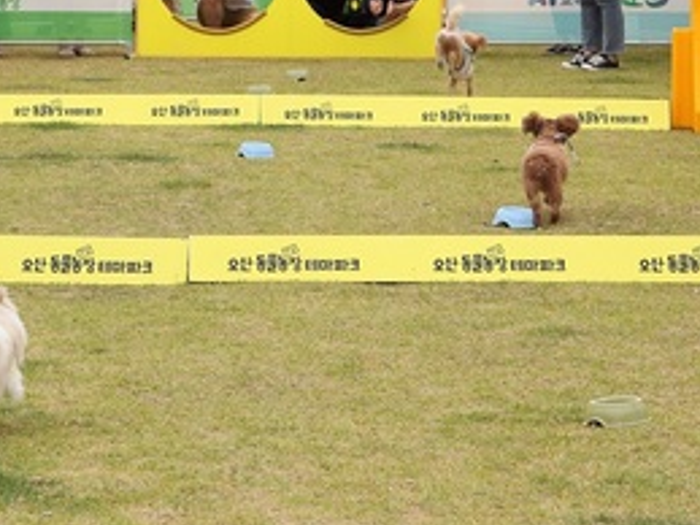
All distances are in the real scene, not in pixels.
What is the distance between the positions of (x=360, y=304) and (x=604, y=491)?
3.06 metres

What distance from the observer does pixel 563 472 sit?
7539 millimetres

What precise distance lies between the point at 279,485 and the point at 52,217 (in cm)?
541

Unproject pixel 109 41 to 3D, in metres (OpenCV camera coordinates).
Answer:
(-2.02, -1.85, 22.17)

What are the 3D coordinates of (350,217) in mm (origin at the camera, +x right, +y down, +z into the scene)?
(0, -212, 12587)

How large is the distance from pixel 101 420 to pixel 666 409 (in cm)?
177

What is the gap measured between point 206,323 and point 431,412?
5.57 feet

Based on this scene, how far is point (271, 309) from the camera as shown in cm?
1011

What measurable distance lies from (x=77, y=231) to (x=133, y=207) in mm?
864

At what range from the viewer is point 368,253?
11.0 m

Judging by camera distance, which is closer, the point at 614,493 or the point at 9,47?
the point at 614,493

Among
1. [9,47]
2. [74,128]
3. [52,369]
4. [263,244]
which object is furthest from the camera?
[9,47]

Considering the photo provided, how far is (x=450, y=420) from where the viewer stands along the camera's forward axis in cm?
822

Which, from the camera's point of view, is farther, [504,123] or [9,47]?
[9,47]

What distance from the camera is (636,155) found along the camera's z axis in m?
15.2

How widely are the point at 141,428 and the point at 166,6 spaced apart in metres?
14.3

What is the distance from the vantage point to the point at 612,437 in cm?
800

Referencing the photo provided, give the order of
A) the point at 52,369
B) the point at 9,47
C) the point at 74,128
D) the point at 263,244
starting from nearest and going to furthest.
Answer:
the point at 52,369, the point at 263,244, the point at 74,128, the point at 9,47

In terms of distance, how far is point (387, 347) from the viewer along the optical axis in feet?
30.8

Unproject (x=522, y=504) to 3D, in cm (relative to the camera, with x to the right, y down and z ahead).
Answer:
(46, 65, 715)

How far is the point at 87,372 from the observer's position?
29.3 ft

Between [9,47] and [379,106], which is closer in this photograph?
[379,106]

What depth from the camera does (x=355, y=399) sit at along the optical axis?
8.50 m
